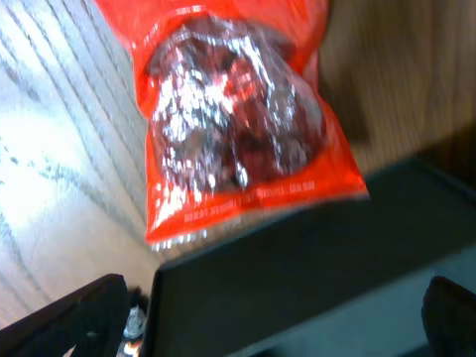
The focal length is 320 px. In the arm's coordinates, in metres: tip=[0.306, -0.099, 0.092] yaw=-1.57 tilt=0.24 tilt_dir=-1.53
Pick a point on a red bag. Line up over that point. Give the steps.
Red bag: pixel (247, 149)
Where the gripper would land: (239, 198)
Gap right in the picture ≈ 0.004 m
Gap up in the picture ≈ 0.022 m
Picture right, in the arm's axes = (cos(yaw), sin(yaw)) = (cos(-1.57), sin(-1.57)) = (0.001, -1.000)
Picture up, in the arm's axes = (-sin(yaw), cos(yaw)) = (1.000, 0.001)
Move = gap right * picture right + gap up * picture up = 0.004 * (0.001, -1.000) + 0.022 * (1.000, 0.001) = (0.022, -0.004) m
Target = tip + move = (0.306, -0.099) + (0.022, -0.004) = (0.328, -0.103) m
Length of the move = sqrt(0.022^2 + (-0.004)^2) = 0.022 m
Lined up to begin with (within 0.02 m)? 0.022 >= 0.02, so no
